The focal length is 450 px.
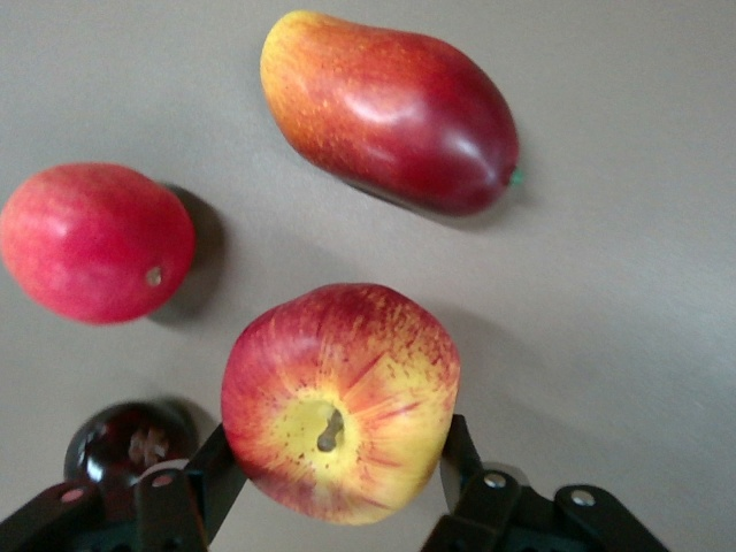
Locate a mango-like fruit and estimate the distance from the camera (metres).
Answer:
(391, 109), 0.164 metres

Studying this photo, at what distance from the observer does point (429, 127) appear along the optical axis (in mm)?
162

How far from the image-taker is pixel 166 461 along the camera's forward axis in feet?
0.695

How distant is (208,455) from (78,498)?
0.033 meters

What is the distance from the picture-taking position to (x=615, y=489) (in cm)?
21.2

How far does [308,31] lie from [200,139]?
9.5 centimetres

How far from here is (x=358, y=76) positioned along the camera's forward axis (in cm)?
16.7

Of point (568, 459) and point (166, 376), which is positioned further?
point (166, 376)

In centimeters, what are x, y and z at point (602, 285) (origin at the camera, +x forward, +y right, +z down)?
(20.7, 10.7, 0.2)

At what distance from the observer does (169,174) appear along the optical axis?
0.246 metres

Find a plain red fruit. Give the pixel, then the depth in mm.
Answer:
(94,242), 182 mm

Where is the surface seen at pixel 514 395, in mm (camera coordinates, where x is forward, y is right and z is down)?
(217, 70, 56)

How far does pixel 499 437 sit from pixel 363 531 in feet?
0.296

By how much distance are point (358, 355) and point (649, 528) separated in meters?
0.193

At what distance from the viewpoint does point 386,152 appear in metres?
0.169

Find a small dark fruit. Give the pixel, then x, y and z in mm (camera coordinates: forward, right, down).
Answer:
[128, 443], at (208, -115, 77)

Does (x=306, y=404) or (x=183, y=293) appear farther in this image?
(x=183, y=293)

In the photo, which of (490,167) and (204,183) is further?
(204,183)

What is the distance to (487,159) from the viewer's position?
16.8 centimetres

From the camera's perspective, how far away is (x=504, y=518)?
97 millimetres

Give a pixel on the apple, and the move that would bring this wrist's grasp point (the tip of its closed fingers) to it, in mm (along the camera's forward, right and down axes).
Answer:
(343, 404), offset (-48, 3, -30)
